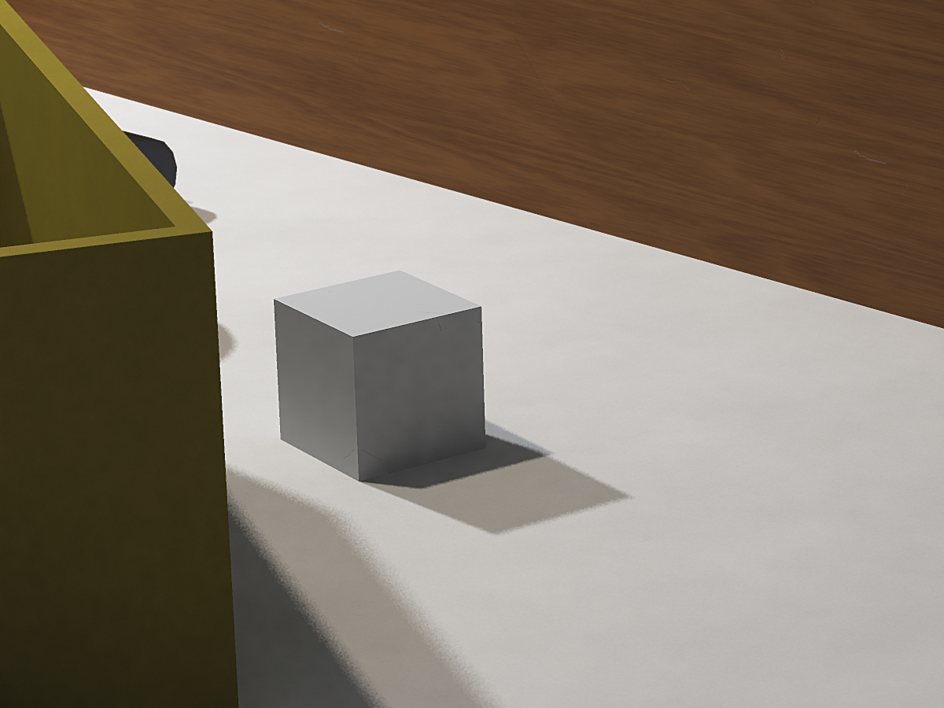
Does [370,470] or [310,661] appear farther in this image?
[370,470]

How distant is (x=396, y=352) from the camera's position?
96.7 cm

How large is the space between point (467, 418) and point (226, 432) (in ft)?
0.240

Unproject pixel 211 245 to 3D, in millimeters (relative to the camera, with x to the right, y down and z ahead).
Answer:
(-58, -24, 787)

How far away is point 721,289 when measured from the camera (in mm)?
1122

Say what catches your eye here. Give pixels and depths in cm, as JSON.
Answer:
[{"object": "cube", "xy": [380, 374], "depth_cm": 96.6}]

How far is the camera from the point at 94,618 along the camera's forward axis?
0.806 m

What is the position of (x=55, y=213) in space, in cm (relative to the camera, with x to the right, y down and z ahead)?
(-11.0, -3.7, 93.3)

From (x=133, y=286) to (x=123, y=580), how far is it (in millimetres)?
70

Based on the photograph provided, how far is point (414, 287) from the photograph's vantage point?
3.270 ft

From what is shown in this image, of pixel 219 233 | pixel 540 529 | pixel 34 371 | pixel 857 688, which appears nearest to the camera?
pixel 34 371

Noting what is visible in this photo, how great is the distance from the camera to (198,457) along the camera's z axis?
80.2cm

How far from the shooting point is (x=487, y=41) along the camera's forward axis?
120.3 cm

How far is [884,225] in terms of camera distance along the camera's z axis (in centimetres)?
108.7

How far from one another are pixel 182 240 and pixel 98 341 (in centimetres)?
2.9

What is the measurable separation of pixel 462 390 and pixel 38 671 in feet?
0.693

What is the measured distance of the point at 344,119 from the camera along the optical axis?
1271 millimetres
